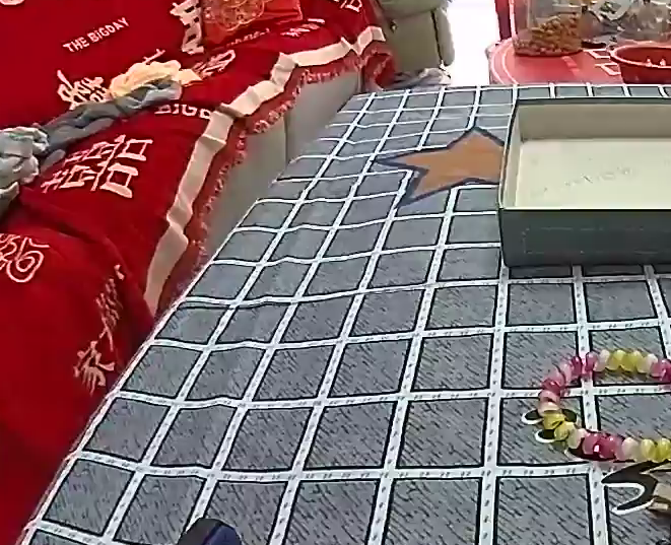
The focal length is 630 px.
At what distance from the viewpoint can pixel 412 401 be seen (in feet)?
0.860

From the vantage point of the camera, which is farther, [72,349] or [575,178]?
[72,349]

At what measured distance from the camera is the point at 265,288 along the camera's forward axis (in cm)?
37.9

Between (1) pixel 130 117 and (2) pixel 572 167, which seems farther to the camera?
(1) pixel 130 117

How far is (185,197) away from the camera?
1164 millimetres

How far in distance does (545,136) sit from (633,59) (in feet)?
2.075

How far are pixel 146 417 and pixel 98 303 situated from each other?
26.44 inches

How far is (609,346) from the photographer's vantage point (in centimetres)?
26.0

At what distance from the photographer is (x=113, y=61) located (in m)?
1.784

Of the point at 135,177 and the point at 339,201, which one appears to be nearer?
the point at 339,201

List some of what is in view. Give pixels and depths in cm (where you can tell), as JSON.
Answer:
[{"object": "red-covered sofa", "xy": [30, 217], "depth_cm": 97.7}, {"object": "pastel bead bracelet", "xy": [628, 407]}, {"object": "bowl", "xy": [659, 57]}]

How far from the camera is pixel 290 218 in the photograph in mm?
455

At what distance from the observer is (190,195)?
117.5cm

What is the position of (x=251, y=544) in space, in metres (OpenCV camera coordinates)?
(-0.036, 0.099, 0.219)

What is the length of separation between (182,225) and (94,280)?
0.259 m

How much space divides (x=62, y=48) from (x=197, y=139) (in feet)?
2.503

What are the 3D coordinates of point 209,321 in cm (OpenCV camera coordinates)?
(-7.4, 2.7, 35.9)

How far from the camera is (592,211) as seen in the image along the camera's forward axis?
11.83 inches
